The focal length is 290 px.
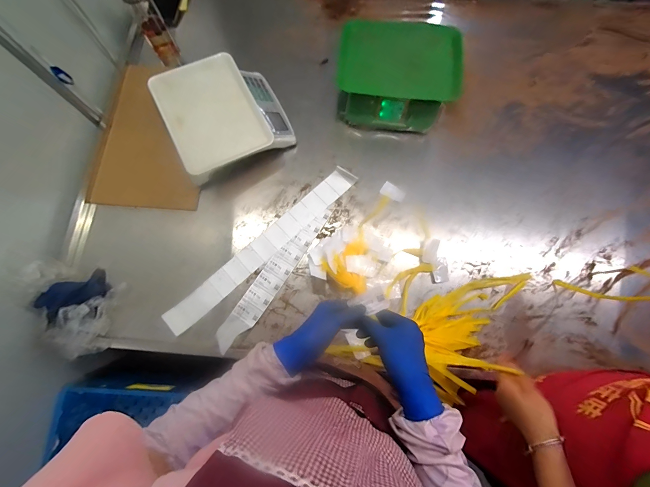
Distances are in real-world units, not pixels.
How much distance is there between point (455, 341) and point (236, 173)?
0.66 metres

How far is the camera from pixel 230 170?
2.472 ft

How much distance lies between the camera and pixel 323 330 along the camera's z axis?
0.45m

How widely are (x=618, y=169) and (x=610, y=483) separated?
716 millimetres

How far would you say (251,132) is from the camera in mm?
688

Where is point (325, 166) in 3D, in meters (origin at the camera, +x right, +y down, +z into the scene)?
(0.002, -0.200, 0.756)

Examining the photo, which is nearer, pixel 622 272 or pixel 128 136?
pixel 622 272

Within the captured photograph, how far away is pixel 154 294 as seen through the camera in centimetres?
66.5

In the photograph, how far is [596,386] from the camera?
1.513 feet

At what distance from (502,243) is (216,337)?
2.296 ft

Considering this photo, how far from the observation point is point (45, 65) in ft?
2.19

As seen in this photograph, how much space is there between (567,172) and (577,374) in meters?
0.50

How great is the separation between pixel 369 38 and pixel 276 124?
30.8cm

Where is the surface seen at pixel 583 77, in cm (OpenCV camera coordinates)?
(70.6, -45.3, 79.3)

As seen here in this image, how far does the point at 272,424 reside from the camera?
0.28 meters

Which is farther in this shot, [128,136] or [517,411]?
[128,136]

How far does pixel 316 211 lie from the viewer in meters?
0.73

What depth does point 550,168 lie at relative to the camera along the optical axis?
739 millimetres

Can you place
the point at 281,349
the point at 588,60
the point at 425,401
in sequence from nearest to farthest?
the point at 425,401
the point at 281,349
the point at 588,60

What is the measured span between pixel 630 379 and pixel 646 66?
871mm

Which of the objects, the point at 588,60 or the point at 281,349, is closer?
the point at 281,349

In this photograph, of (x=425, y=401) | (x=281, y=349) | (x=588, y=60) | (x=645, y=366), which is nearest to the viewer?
(x=425, y=401)

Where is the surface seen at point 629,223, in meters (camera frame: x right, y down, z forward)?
(0.725, -0.049, 0.693)
